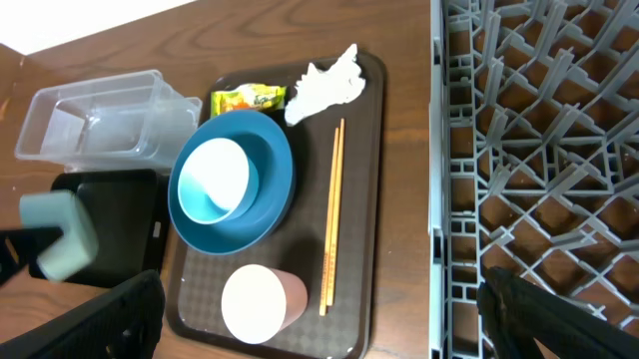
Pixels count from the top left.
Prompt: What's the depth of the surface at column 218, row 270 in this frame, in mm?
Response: It's 460 mm away.

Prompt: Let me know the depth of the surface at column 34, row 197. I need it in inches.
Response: About 15.6 in from the camera.

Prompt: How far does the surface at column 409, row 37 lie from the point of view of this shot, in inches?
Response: Depth: 17.5 in.

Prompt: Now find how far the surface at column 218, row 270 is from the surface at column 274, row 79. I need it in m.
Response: They're about 0.297 m apart.

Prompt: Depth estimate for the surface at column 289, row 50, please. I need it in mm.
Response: That's 520 mm.

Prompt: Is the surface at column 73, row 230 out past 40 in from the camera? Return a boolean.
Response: False

